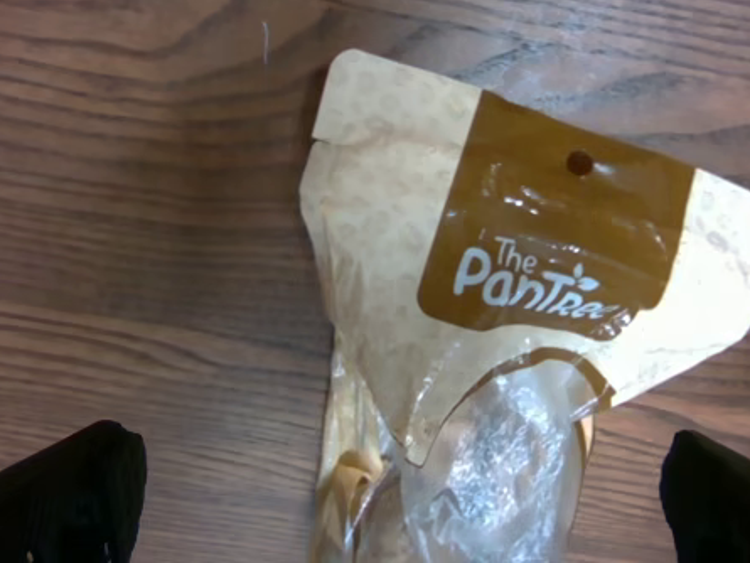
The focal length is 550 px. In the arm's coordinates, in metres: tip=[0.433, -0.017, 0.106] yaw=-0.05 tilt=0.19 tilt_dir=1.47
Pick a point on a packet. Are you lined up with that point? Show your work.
Packet: pixel (548, 265)
Going straight down, the gripper lands at: (393, 320)
Gap right in the image ≈ 0.042 m
Gap up in the image ≈ 0.017 m
Image right, in the arm's axes = (cos(yaw), sin(yaw)) = (cos(-0.05), sin(-0.05)) = (0.999, -0.050)
Image up, in the arm's axes = (-sin(yaw), cos(yaw)) = (0.050, 0.999)
Move = gap right × image right + gap up × image up = 0.042 × (0.999, -0.050) + 0.017 × (0.050, 0.999) = (0.043, 0.015) m
New position = tip + move = (0.433, -0.017) + (0.043, 0.015) = (0.476, -0.002) m
Distance to move = √(0.043² + 0.015²) = 0.046 m
Lined up (within 0.02 m)? 0.046 ≥ 0.02, so no
